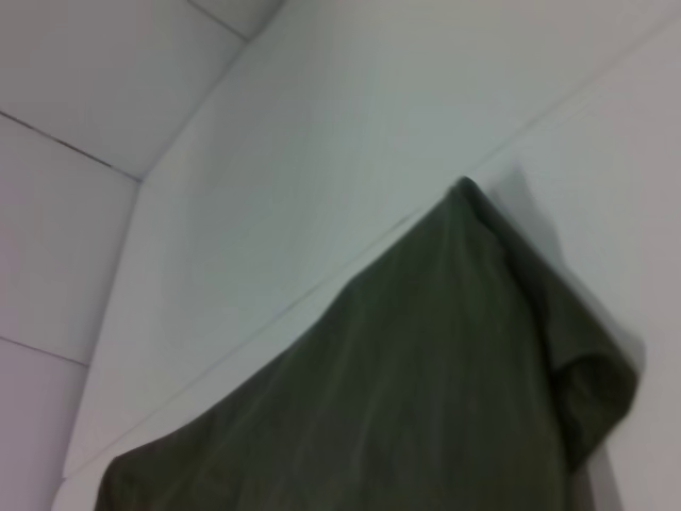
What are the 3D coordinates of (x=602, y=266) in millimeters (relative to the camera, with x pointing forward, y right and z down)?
(302, 119, 3)

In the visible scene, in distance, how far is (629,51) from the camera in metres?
0.347

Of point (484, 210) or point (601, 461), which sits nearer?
point (601, 461)

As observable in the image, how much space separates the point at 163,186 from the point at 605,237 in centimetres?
95.2

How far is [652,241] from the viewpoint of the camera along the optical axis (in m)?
0.288

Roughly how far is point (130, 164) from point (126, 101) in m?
0.133

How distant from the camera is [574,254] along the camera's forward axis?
319 mm

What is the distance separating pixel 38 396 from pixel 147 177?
452 mm

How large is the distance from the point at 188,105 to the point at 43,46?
9.26 inches

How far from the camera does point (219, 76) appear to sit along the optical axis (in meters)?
1.074

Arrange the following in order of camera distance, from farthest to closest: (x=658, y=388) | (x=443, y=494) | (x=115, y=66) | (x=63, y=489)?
(x=115, y=66), (x=63, y=489), (x=443, y=494), (x=658, y=388)

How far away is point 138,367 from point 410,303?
0.531 m

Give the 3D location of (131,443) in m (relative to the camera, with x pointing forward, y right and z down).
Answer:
(0.729, -0.241, 0.206)

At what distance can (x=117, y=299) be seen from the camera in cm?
107.3

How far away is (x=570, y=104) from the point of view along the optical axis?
1.203 ft

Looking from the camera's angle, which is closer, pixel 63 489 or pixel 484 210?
pixel 484 210

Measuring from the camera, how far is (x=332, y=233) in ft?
1.776

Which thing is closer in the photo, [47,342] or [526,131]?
[526,131]

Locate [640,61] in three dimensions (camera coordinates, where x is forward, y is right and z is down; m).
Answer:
(0.338, 0.152, -0.103)

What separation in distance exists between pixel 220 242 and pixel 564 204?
504mm

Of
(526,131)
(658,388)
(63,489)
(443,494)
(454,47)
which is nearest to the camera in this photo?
(658,388)

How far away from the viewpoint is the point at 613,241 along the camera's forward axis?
0.997 ft

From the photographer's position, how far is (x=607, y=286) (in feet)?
0.971
